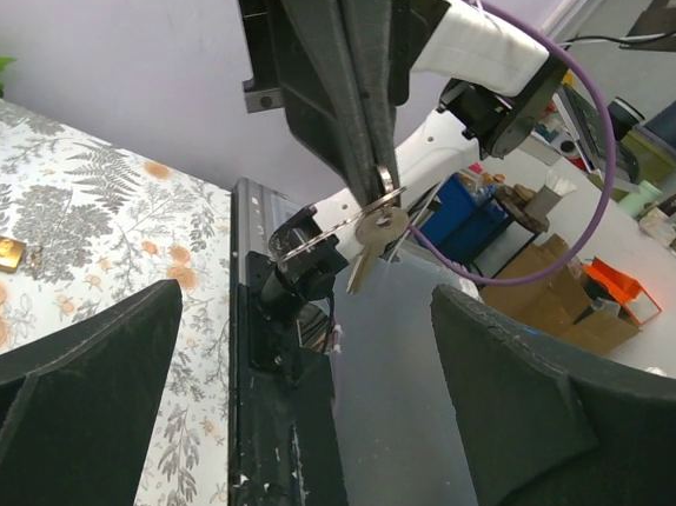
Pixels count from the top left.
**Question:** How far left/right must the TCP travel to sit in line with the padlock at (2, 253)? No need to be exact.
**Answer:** Best guess: 30 centimetres left.

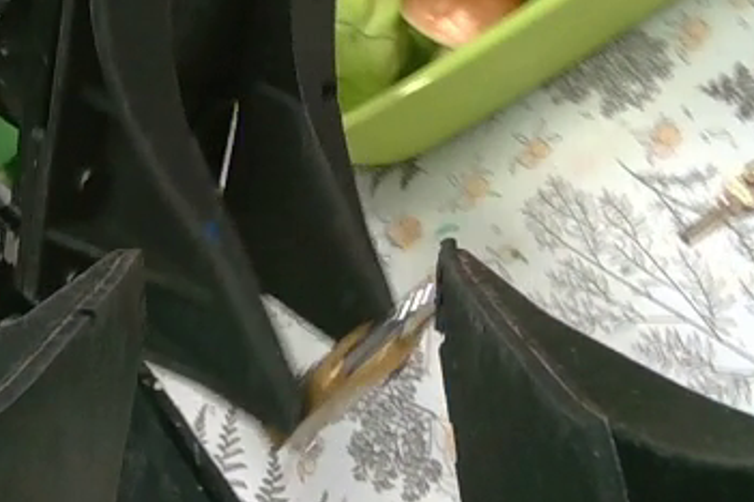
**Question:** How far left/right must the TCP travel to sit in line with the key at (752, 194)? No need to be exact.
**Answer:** Best guess: 20 centimetres right.

